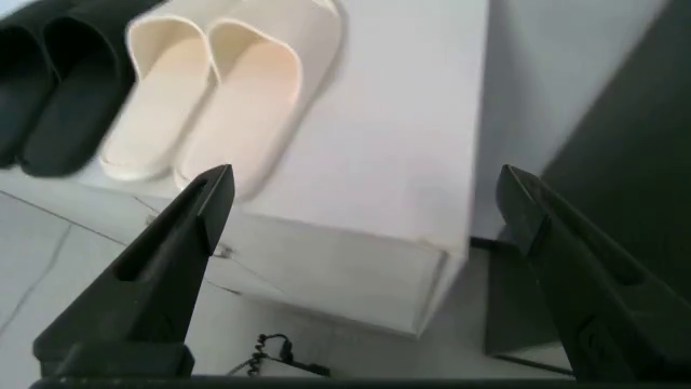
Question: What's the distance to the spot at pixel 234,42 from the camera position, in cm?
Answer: approx. 35.1 centimeters

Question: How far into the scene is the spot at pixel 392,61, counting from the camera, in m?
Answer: approx. 0.355 meters

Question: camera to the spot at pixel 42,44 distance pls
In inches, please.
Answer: approx. 14.7 inches

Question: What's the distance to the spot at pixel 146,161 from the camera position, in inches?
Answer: approx. 12.8 inches

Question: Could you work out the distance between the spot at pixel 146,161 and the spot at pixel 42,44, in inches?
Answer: approx. 7.7 inches

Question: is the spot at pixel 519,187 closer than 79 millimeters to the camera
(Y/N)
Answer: N

